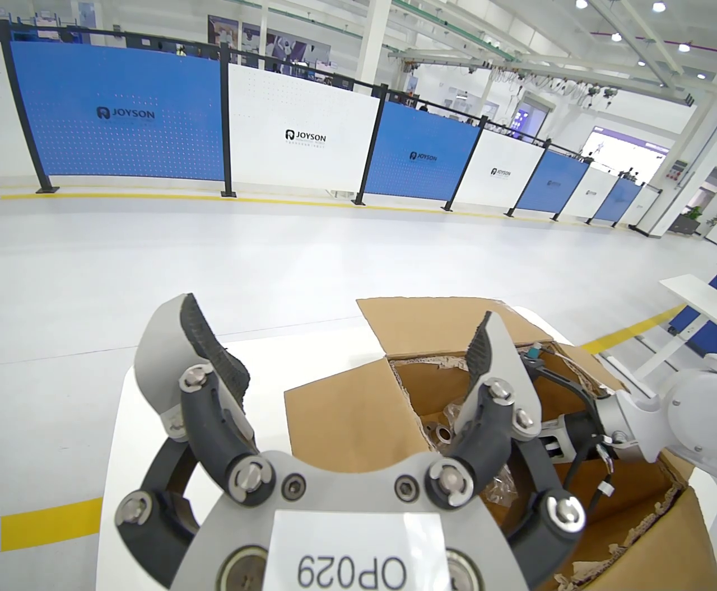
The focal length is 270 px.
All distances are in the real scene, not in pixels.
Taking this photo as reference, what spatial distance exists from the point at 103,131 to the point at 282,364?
2.653m

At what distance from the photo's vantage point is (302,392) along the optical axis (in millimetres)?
283

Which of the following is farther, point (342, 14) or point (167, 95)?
point (342, 14)

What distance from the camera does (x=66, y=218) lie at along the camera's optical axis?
1687mm

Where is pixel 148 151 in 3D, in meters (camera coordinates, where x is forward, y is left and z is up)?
(2.085, 1.625, 1.234)

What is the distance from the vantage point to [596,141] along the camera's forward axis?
18.347ft

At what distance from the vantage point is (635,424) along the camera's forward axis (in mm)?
250

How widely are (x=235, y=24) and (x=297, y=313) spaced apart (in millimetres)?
5461

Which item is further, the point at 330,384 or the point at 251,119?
the point at 251,119

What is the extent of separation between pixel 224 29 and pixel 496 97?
5697 millimetres

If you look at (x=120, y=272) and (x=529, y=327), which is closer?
(x=529, y=327)

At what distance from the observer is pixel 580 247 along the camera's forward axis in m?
3.807

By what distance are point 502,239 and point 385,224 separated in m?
1.567

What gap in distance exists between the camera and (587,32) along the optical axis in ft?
15.064

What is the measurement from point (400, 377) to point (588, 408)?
214mm

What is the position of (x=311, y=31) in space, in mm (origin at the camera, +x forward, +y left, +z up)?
(4429, 647, 4776)

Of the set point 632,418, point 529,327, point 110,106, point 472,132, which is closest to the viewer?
point 632,418

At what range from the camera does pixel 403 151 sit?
9.733ft

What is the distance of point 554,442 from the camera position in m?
0.305

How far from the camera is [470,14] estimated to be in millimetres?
4537

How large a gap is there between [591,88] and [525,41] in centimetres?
183.8

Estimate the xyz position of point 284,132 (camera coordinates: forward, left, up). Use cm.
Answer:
(240.3, 58.2, 155.3)

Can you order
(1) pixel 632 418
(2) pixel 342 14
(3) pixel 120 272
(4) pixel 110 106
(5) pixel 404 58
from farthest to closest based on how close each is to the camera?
(5) pixel 404 58 > (2) pixel 342 14 > (4) pixel 110 106 > (3) pixel 120 272 > (1) pixel 632 418
